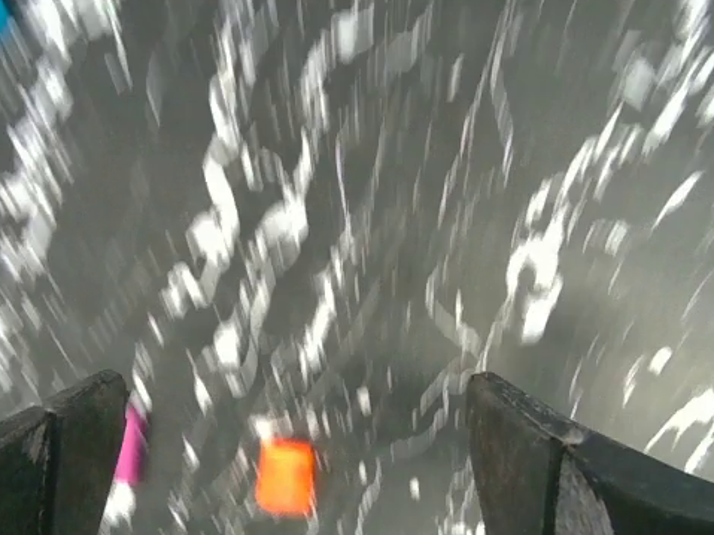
Q1. More than 20 cm between the camera and the orange cap near x=285, y=477?
A1. Yes.

Q2. which is deeper the spot at x=30, y=88 or the spot at x=82, y=471
A2. The spot at x=30, y=88.

Q3. Tell me the distance from the viewpoint to the spot at x=513, y=204. I need it in centimetres.
A3. 31.7 cm.

Q4. Check: the spot at x=40, y=87 nearer than 20 cm to camera?
A4. No.

